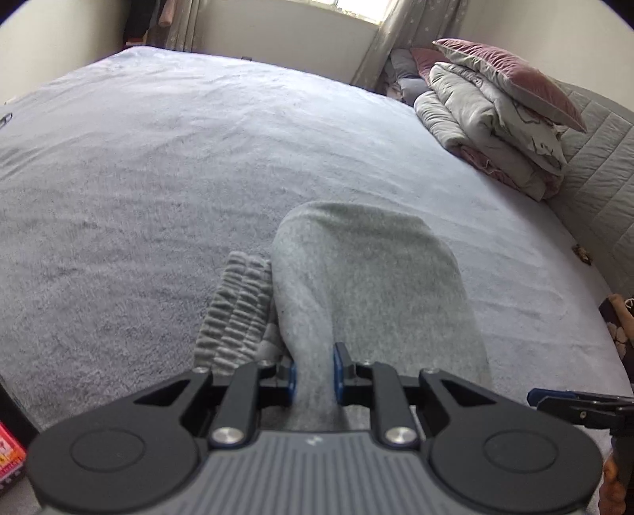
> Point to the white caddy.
not visible
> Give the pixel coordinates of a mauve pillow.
522,74
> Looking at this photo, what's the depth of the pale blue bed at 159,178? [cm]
30.4 centimeters
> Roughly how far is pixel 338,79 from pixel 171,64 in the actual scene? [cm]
162.3 centimeters
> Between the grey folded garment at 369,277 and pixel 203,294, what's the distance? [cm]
12.7 centimeters
